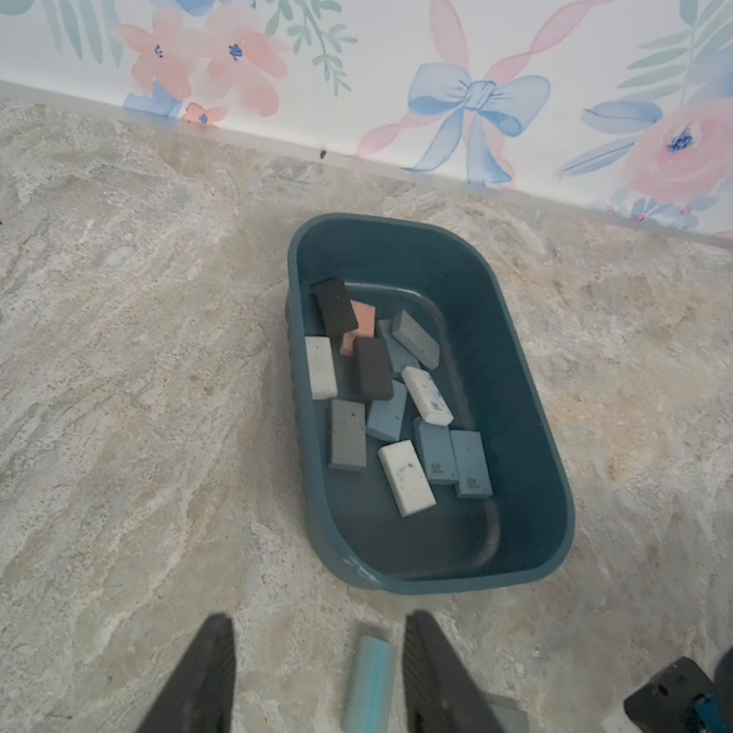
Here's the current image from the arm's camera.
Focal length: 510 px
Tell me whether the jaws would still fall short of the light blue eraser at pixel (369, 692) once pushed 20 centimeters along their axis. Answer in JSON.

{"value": false}

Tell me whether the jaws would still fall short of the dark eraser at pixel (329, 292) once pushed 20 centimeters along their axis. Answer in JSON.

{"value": true}

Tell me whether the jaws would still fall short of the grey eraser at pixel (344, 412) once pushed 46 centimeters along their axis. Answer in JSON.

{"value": false}

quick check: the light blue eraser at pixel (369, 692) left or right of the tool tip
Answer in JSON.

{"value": "right"}

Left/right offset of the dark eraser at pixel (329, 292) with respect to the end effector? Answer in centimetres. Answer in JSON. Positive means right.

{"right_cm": 0.6}

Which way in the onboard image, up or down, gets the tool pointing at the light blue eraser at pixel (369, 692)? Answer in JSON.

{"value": "down"}

